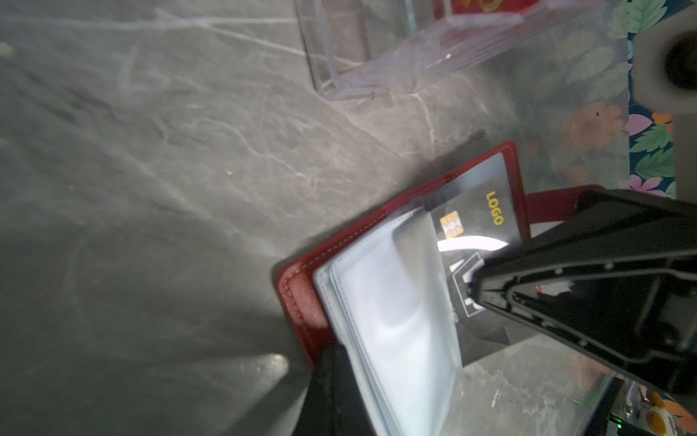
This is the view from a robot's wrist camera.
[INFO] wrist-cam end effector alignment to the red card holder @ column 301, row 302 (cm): 1.2 left and 2.1 up
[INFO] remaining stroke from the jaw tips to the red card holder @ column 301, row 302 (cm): 0.8
